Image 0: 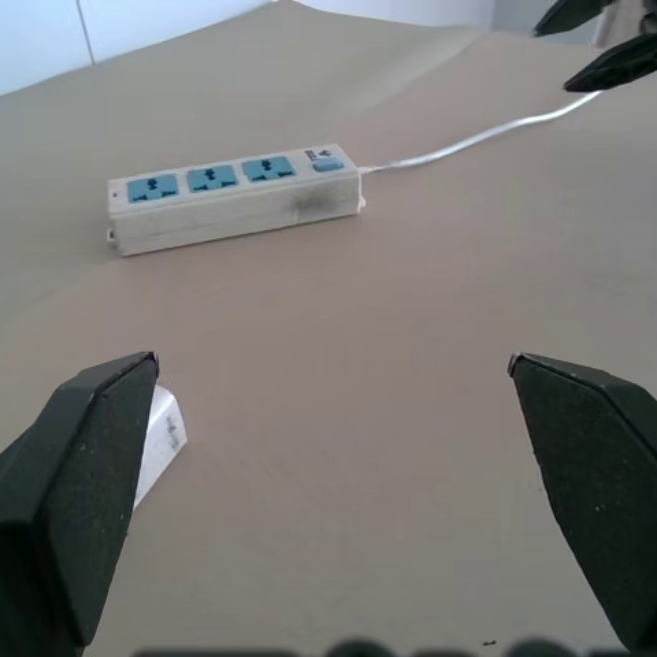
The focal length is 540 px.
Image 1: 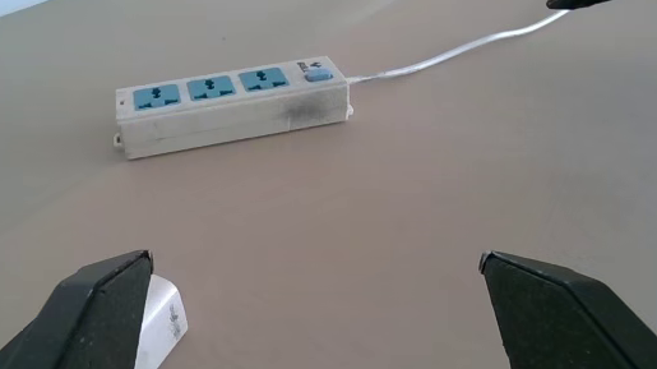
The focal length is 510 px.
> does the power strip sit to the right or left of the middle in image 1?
left
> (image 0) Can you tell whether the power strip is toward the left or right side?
left
